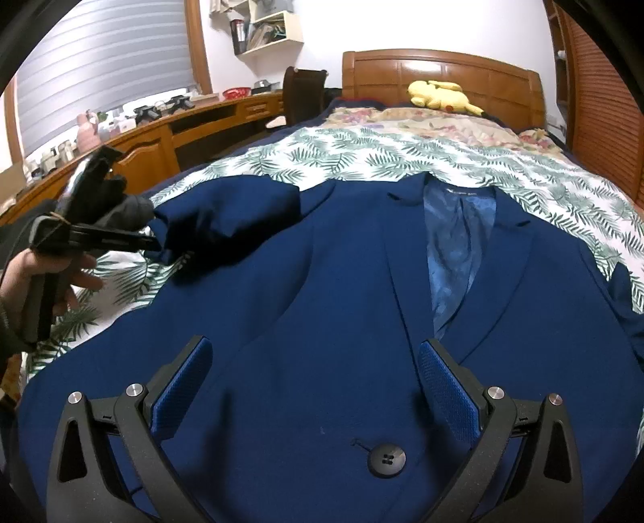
How far away does the navy jacket at (322, 322) sit from the point where this was shot?
A: 4.0 in
B: 1.6 in
C: 2.5 in
D: 6.5 in

D

How far away does point (384, 356) sit from the point where this was shot?
A: 5.6 in
B: 3.1 in

A

How far away does point (184, 203) sit from the point where this was shot?
A: 16.2 in
B: 4.4 in
C: 8.4 in

C

How far away does point (357, 316) sit from the point where this was shot?
A: 26.9 in
B: 6.7 in
C: 13.4 in
D: 54.0 in

B

How far away does point (185, 134) sit from the point where this was shot?
A: 20.7 in
B: 40.2 in
C: 5.5 in
D: 10.7 in

B

